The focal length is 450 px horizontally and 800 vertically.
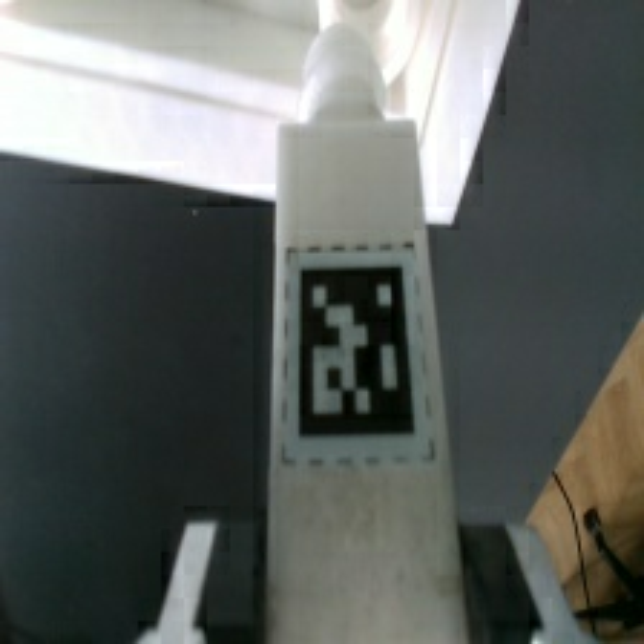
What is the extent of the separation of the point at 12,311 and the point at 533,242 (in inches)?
10.25

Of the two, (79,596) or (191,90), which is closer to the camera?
(191,90)

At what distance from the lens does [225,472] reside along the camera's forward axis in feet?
0.960

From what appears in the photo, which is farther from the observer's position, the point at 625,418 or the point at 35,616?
the point at 625,418

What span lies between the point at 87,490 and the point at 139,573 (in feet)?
0.216

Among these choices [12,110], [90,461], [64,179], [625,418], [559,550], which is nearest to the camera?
[12,110]

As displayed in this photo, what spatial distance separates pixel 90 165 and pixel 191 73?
0.136 feet

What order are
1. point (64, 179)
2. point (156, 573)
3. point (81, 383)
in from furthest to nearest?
1. point (156, 573)
2. point (81, 383)
3. point (64, 179)

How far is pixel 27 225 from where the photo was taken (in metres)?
0.204

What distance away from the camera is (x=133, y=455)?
0.912ft

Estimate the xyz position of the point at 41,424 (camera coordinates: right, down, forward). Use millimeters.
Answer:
(-162, 34, 259)

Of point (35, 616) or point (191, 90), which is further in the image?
point (35, 616)

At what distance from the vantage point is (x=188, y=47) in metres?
0.155

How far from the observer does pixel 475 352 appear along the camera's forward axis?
0.264 m

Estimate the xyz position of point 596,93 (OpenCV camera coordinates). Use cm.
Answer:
(11.8, -5.5, 19.9)

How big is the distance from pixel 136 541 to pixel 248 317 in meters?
0.149

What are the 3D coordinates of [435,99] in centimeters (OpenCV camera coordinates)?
(3.8, -4.3, 16.1)

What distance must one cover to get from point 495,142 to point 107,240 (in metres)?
0.179

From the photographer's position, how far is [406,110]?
0.175 meters

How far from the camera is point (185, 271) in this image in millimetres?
222

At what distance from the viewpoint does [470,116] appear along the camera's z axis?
164mm

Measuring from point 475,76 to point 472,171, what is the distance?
0.057m

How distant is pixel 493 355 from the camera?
10.45 inches
